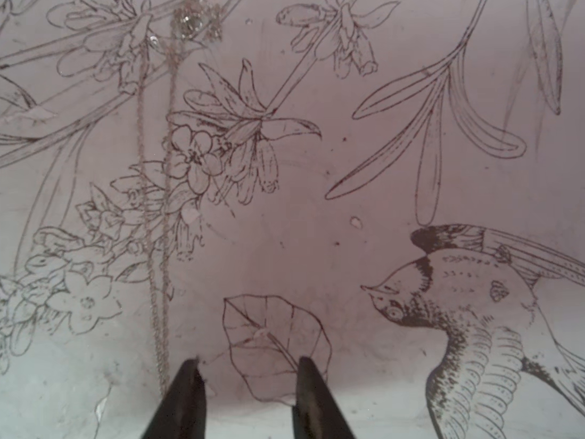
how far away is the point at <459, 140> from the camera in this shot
Around 14.5cm.
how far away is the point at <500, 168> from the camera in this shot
Around 14.9cm.
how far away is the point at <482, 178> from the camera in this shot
Around 14.8cm.
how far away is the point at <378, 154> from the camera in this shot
Around 13.7cm.
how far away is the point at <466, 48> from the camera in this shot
Around 14.3cm.
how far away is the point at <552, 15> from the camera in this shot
Around 15.1cm.
